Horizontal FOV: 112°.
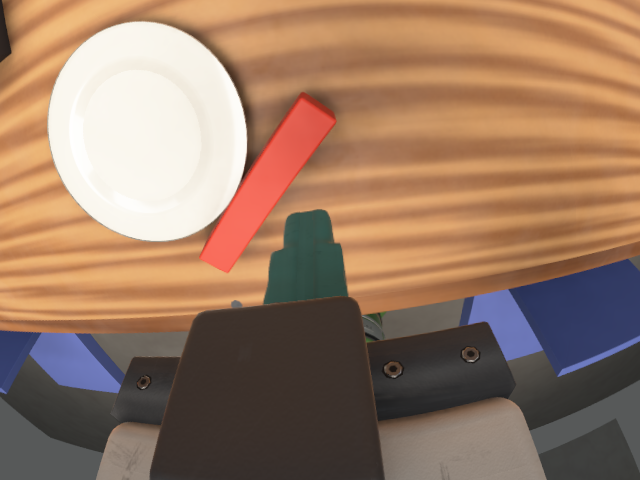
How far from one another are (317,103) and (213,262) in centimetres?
14.6

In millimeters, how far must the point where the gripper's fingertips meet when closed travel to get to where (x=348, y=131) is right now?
104

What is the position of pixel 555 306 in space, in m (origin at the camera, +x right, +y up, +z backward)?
(0.442, -0.125, -0.493)

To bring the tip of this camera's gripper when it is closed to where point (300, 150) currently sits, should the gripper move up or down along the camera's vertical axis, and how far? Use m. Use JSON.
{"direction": "up", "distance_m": 0.055}

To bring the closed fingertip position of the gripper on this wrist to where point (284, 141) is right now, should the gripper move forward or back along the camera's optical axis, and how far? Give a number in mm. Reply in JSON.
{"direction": "forward", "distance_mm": 42}

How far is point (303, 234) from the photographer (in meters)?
0.134

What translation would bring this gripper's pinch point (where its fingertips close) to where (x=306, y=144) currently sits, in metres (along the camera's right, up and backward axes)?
(-0.005, 0.059, -0.043)

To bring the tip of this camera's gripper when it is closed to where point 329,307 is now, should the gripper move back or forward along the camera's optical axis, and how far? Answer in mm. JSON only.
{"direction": "back", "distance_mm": 104}

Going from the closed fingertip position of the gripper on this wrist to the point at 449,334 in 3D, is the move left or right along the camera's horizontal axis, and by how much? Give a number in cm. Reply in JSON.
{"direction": "right", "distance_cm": 3.4}

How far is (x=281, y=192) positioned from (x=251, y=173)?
2.4 cm

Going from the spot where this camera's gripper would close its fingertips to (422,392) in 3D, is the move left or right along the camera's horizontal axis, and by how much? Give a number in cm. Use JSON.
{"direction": "right", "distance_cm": 2.5}

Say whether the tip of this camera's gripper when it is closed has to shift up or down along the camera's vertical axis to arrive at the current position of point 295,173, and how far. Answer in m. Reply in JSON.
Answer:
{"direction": "up", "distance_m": 0.042}

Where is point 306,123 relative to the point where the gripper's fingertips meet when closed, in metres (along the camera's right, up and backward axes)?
(-0.004, 0.070, -0.036)

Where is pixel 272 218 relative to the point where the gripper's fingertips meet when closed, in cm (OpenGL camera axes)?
(-3.5, 1.5, -10.6)

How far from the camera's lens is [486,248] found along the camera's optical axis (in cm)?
28.6

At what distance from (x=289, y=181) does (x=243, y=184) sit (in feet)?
0.104

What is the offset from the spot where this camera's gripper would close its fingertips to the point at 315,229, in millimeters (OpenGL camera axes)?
(2, 2, 24)

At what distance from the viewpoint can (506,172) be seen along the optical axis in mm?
242

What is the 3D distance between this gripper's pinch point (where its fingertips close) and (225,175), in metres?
0.106

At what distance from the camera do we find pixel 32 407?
269.0 cm
